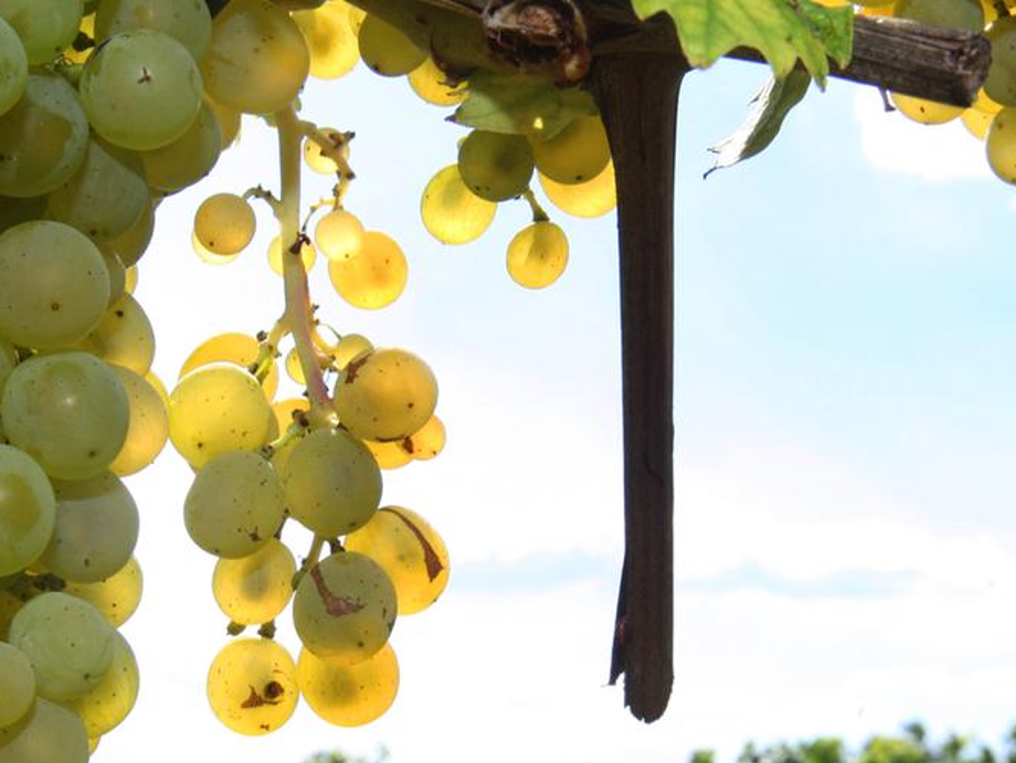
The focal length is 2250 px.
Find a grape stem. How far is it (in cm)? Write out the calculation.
Position in the image: (293, 257)
Endpoints: (284, 109), (316, 409)
Size in pixels = √((316 − 284)² + (409 − 109)²) = 302 px
True size ≈ 3.9 cm
Depth = focal length × true size / size in pixels = 2250 × 3.9 / 302 = 29.1 cm
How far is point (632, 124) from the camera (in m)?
0.28
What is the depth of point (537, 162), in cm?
30.7
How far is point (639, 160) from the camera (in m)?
0.28
